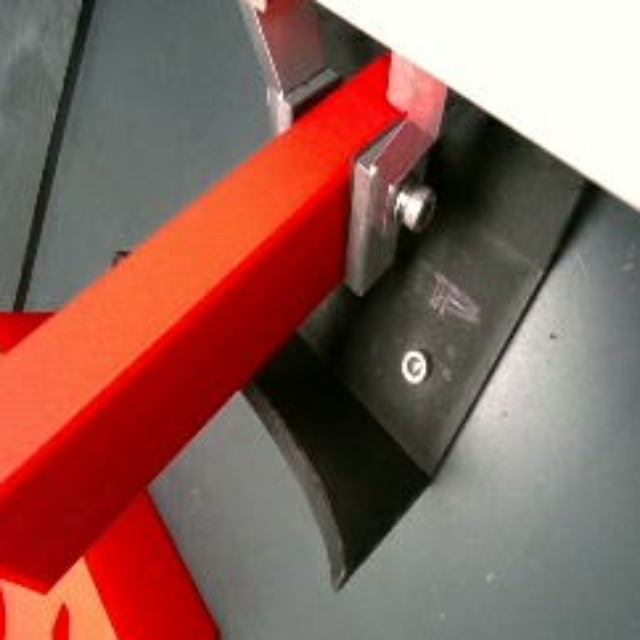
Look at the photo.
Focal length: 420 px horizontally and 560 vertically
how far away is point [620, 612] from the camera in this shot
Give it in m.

around 0.135 m

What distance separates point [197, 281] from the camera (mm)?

around 107 mm

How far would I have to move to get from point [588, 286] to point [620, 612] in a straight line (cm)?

around 8.0 cm

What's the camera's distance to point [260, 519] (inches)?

around 8.5 in

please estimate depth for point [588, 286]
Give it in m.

around 0.139 m

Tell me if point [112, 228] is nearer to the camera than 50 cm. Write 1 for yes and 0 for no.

1

